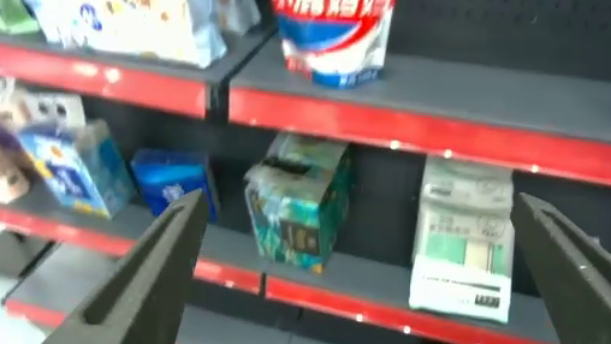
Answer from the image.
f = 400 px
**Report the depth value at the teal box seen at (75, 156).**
approx. 73.3 cm

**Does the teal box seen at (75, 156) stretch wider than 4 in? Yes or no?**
yes

